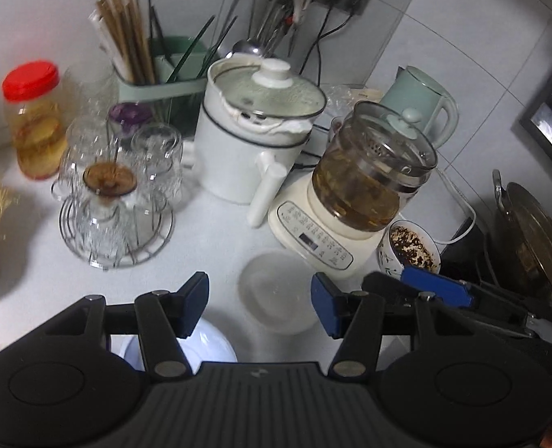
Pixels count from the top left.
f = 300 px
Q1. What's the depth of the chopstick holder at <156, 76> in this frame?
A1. around 16.0 in

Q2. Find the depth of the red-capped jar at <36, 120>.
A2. around 12.5 in

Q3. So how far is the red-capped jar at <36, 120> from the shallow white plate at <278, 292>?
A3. around 16.9 in

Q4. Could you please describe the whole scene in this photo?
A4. The photo looks down on a white kitchen counter with white dishes, a rack of upturned glasses, a red-lidded jar and a white lidded pot. A glass kettle with dark liquid sits on a pale base, and utensils stand in containers near the tiled wall. Black gripper parts fill much of the bottom edge.

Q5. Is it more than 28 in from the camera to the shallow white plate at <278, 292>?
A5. no

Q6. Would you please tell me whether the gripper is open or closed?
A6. It is open.

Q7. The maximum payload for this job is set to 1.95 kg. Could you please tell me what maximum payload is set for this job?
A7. The maximum payload is set to 1.95 kg.

